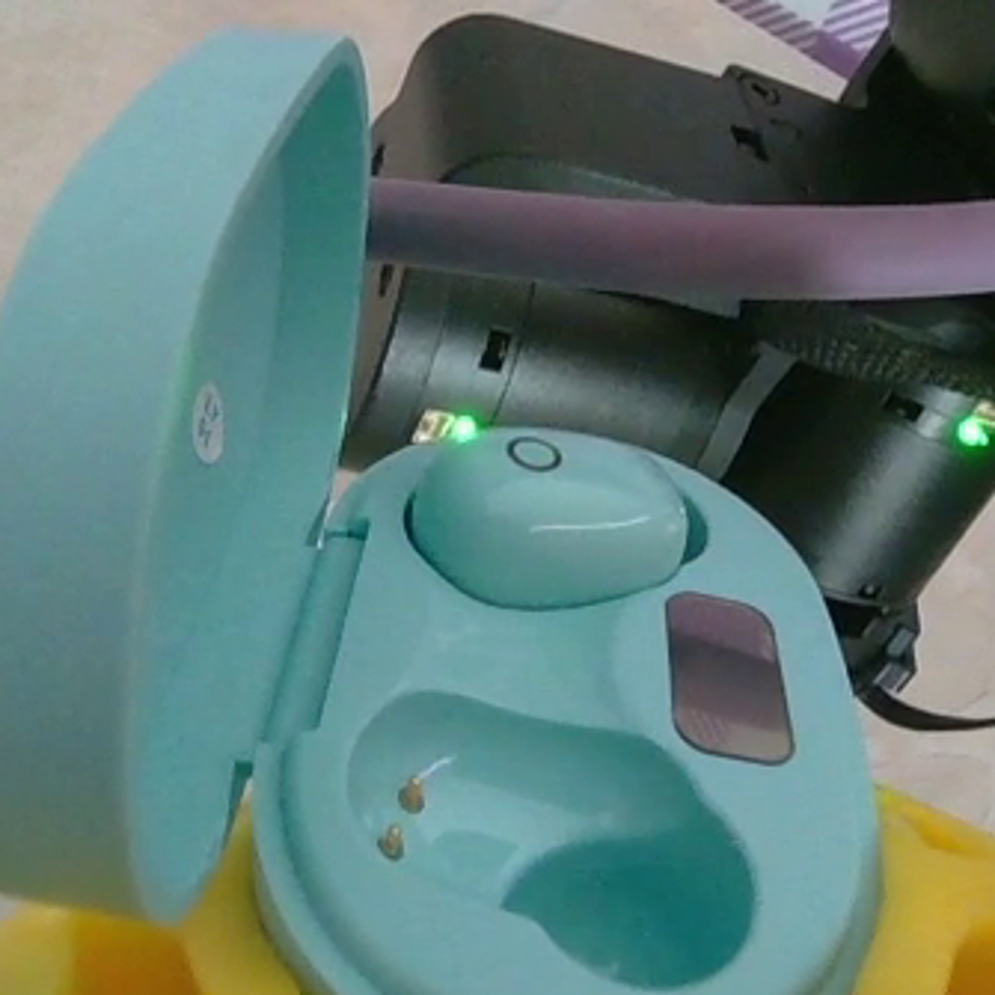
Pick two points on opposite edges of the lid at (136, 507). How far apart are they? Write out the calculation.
Physical size ~ 4.9 cm
Opposite edges: (55, 901), (235, 34)
Apparent size = sqrt((235 - 55)**2 + (901 - 34)**2) = 885 px
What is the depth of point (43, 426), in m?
0.051
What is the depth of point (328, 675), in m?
0.076
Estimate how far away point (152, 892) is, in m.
0.060
